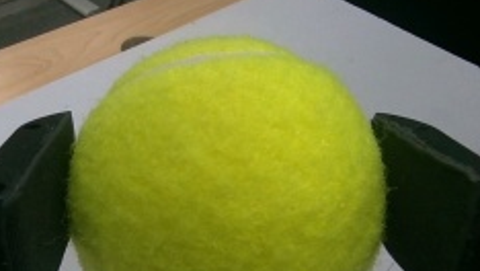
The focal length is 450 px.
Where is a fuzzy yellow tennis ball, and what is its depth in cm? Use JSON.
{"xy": [228, 191], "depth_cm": 7.9}
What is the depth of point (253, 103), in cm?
8.3
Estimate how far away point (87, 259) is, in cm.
9.7
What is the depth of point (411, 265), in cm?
9.6
